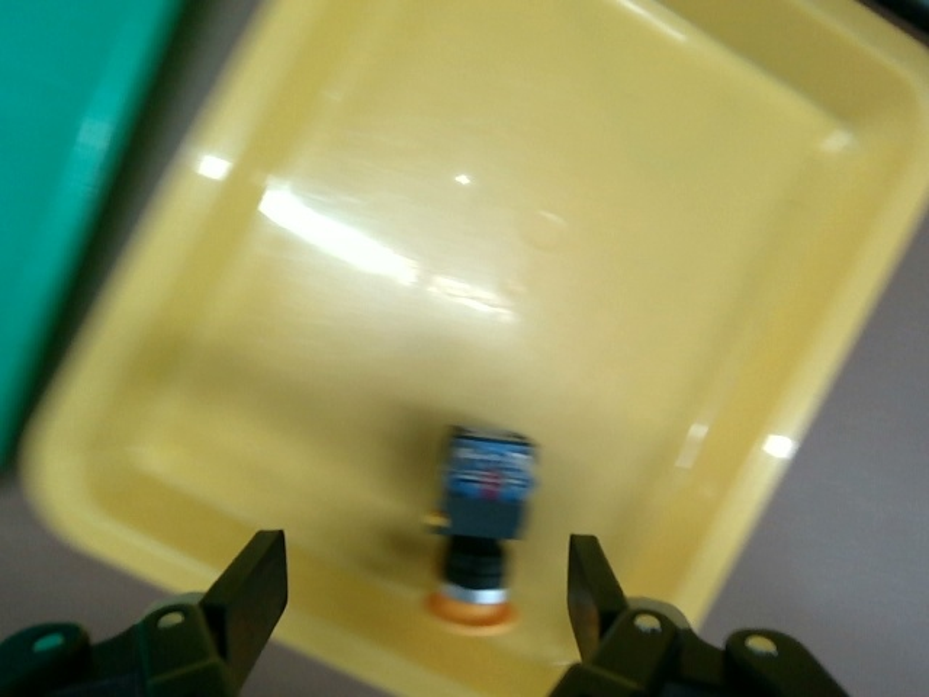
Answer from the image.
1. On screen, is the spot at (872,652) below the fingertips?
Yes.
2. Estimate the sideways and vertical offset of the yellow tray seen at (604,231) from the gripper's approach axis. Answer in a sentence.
Go 7.2 centimetres to the right and 10.2 centimetres up.
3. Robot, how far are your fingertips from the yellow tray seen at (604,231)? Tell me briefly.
About 15.6 centimetres.
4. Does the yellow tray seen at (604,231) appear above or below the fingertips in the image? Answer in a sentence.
In the image, the yellow tray seen at (604,231) is above the fingertips.
